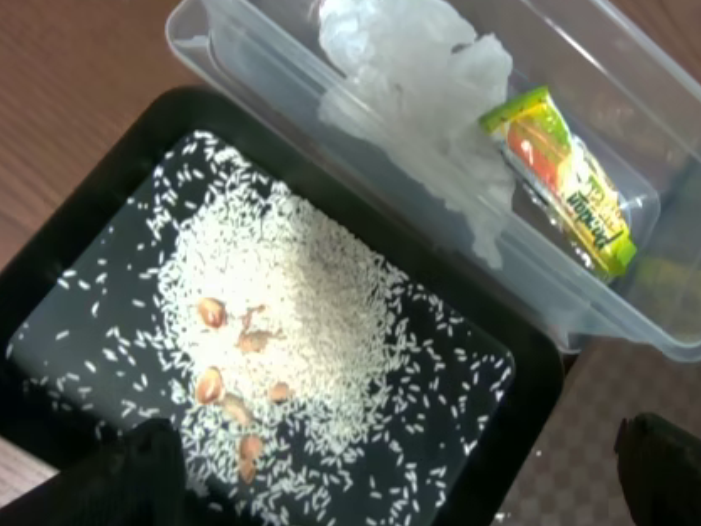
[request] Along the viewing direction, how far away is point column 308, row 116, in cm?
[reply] About 30.4 cm from the camera.
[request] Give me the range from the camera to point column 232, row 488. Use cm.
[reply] Depth: 30.3 cm.
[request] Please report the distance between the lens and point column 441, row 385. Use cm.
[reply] Maybe 33.2 cm.
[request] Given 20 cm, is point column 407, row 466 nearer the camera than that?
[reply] No
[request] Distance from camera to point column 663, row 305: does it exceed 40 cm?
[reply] No
